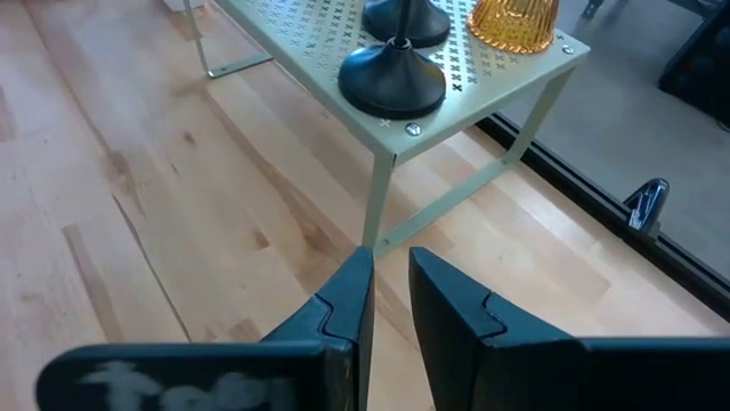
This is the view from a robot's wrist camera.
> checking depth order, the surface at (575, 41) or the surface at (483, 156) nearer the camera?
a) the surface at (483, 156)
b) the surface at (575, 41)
b
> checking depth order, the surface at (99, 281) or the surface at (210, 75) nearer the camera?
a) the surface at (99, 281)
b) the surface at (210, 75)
a
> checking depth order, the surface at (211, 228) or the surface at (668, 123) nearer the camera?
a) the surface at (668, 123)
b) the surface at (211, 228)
b
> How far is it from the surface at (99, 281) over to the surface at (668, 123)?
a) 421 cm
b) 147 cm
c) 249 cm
c
